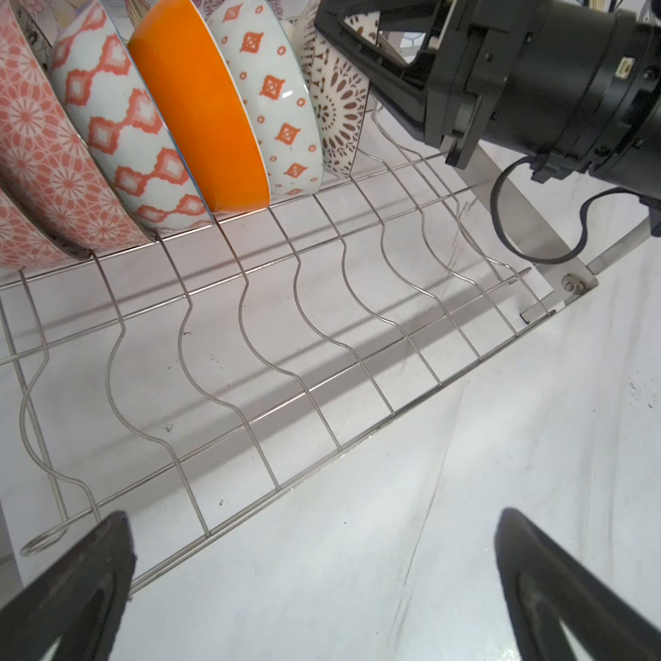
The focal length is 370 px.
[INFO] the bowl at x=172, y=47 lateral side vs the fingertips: Left.
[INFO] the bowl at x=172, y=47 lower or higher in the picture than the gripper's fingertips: Higher.
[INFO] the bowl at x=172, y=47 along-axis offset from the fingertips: 144 mm.
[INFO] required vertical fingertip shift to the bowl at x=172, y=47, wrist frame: Up by 117 mm.
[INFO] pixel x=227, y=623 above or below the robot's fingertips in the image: Below.
